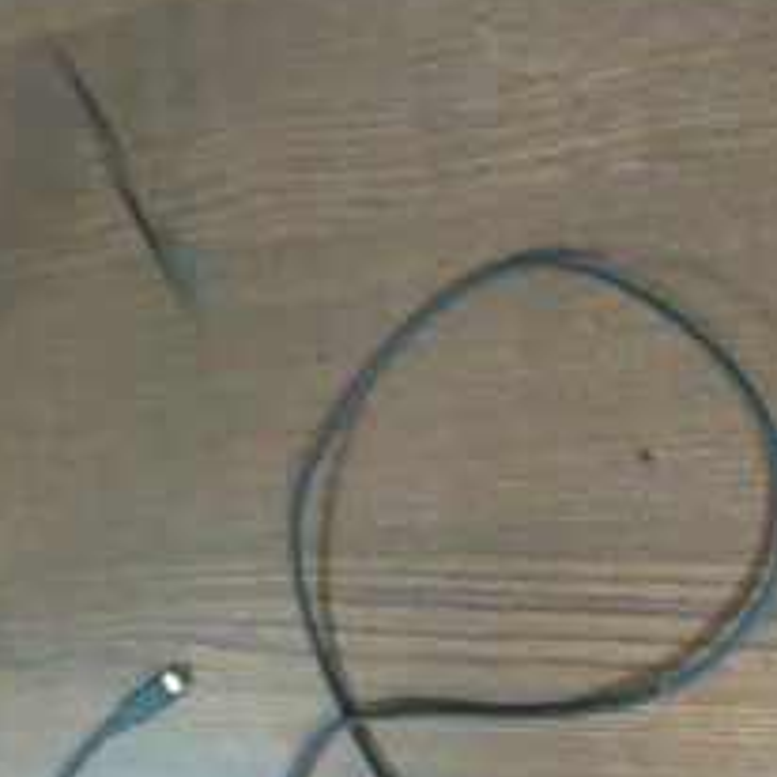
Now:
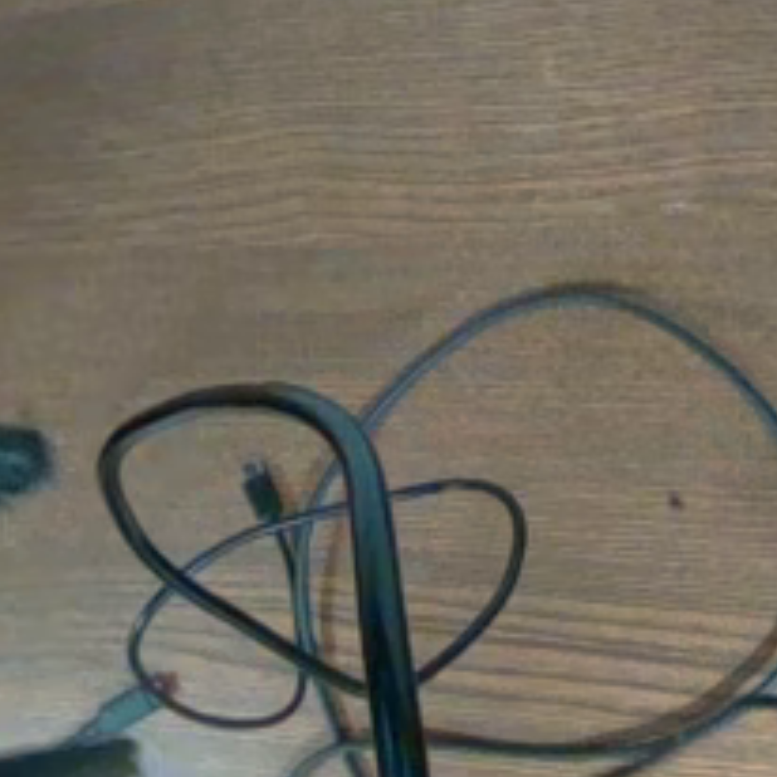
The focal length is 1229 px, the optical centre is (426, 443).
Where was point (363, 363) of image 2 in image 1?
[338, 349]
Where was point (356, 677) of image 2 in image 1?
[358, 652]
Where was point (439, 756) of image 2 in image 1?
[442, 724]
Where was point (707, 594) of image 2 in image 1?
[681, 544]
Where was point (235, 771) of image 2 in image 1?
[252, 752]
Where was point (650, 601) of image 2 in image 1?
[628, 556]
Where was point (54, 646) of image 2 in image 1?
[76, 647]
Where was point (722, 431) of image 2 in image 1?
[684, 383]
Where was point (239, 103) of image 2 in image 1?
[203, 108]
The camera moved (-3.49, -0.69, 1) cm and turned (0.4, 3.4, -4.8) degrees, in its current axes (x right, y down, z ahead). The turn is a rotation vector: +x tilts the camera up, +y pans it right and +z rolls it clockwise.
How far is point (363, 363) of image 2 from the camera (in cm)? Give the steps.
Same point in image 1: (338, 349)
Lens distortion: small
Corrected for the turn = (338, 349) rotated by (-0.4, -3.4, 4.8) degrees = (272, 347)
Disparity in x = 272 - 363 = -91 px
Pixels from centre = 272 - 426 = -154 px
Depth = (focal length * move right - pixels from centre * move ahead) / disparity = (1229 * (-3.49) - (-154) * 1) / (-91) = (-4289.21 - (-154)) / (-91) = -4135.21 / (-91) = 45.4 cm
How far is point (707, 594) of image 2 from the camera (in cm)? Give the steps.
Same point in image 1: (681, 544)
Lens distortion: small
Corrected for the turn = (681, 544) rotated by (-0.4, -3.4, 4.8) degrees = (596, 569)
Disparity in x = 596 - 707 = -111 px
Pixels from centre = 596 - 426 = 170 px
Depth = (focal length * move right - pixels from centre * move ahead) / disparity = (1229 * (-3.49) - 170 * 1) / (-111) = (-4289.21 - 170) / (-111) = -4459.21 / (-111) = 40.2 cm
